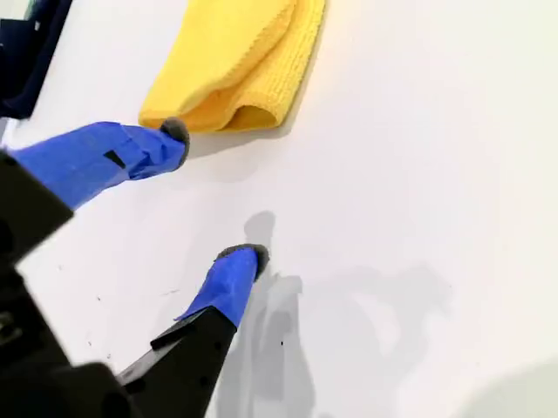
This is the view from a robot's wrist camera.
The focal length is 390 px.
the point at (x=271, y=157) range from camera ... 8 inches
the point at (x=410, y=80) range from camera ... 6 inches
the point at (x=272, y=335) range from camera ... 7 inches
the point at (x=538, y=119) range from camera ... 5 inches
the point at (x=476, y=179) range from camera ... 5 inches
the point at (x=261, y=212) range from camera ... 7 inches
